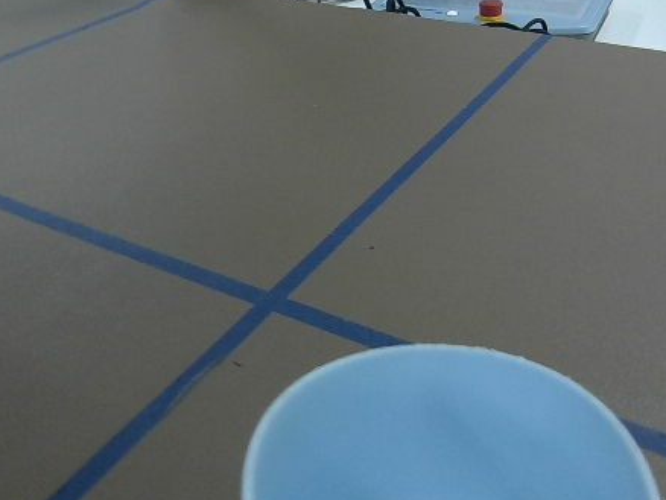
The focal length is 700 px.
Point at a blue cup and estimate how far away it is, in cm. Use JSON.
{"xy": [450, 461], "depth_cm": 15.9}
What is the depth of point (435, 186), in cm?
40.2
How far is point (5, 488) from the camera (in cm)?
24.0
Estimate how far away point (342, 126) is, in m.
0.470
